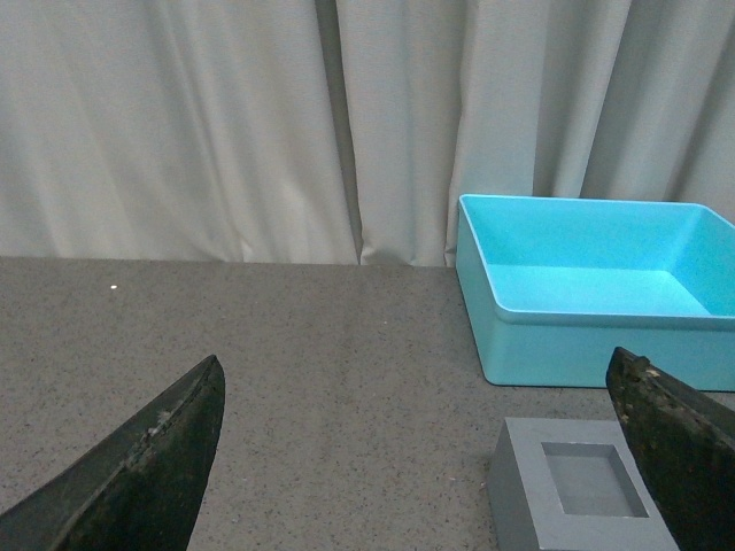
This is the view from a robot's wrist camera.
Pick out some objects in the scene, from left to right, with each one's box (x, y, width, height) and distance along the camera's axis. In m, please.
- gray curtain: [0, 0, 735, 265], 0.532 m
- light blue bin: [456, 195, 279, 196], 0.600 m

